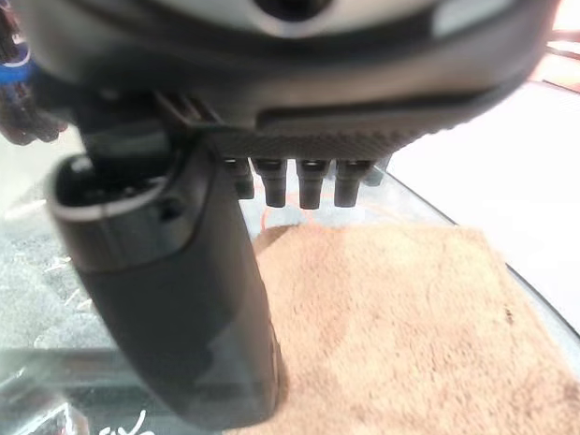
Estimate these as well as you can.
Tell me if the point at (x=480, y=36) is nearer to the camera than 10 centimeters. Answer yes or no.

Yes.

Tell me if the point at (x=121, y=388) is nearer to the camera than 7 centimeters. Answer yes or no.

No.

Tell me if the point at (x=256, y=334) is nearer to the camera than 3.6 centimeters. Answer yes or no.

No.

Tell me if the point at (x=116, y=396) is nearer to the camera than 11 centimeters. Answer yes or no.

No.

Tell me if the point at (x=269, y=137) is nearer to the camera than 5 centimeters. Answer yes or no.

No.

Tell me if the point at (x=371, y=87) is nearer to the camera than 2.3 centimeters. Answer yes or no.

No.

